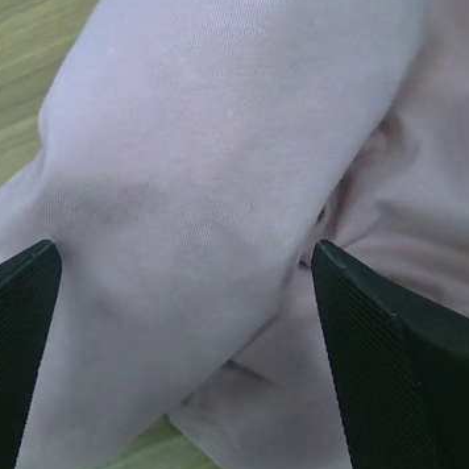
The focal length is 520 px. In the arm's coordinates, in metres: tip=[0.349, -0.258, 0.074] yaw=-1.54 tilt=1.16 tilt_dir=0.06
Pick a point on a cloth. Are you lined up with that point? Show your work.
Cloth: at (290, 75)
Where the gripper would land, going straight down: (182, 253)
Error right in the picture ≈ 0.032 m
Error up in the picture ≈ 0.047 m
Picture right, in the arm's axes = (cos(yaw), sin(yaw)) = (cos(-1.54), sin(-1.54)) = (0.031, -1.000)
Picture up, in the arm's axes = (-sin(yaw), cos(yaw)) = (1.000, 0.031)
Move = error right × picture right + error up × picture up = 0.032 × (0.031, -1.000) + 0.047 × (1.000, 0.031) = (0.048, -0.031) m
New position = tip + move = (0.349, -0.258) + (0.048, -0.031) = (0.397, -0.289) m
Distance to move = √(0.048² + (-0.031)²) = 0.057 m
Lined up (within 0.02 m)? 0.057 ≥ 0.02, so no
